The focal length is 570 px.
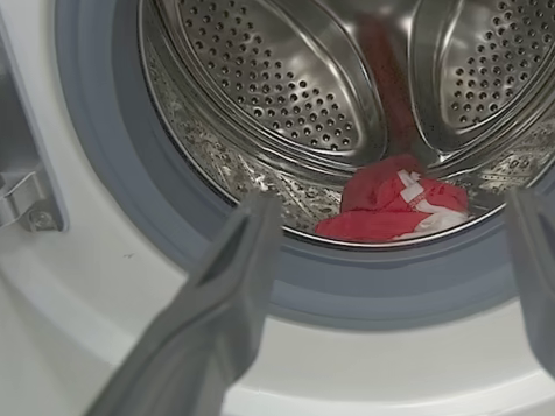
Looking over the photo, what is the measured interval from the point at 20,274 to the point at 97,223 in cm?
5.9

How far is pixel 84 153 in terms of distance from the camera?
35.7 cm

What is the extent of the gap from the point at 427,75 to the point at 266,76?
20.1cm

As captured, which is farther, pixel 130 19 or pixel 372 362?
pixel 372 362

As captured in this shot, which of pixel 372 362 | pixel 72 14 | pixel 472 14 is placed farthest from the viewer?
pixel 472 14

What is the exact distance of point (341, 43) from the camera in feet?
2.230

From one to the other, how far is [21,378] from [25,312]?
60 mm

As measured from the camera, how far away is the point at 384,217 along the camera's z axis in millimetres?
516

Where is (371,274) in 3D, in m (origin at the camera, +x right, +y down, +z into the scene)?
(0.068, 0.049, 0.421)

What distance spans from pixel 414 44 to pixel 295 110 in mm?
175

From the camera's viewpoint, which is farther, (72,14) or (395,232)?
(395,232)

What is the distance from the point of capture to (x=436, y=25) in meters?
0.648

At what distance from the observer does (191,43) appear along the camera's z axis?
72.3cm

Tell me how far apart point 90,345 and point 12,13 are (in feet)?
0.694

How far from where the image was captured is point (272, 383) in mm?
434

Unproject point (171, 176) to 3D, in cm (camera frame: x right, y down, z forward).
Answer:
(-6.8, -2.1, 40.4)

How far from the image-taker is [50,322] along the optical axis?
405 mm

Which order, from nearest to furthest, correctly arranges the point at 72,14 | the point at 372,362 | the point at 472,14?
the point at 72,14 → the point at 372,362 → the point at 472,14

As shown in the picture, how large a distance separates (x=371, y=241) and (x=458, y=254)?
0.090 m

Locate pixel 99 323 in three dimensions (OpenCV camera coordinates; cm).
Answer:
(-11.5, 7.6, 41.9)

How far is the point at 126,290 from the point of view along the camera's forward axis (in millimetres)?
408

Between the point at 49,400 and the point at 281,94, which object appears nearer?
the point at 49,400

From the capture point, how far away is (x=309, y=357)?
0.418 meters
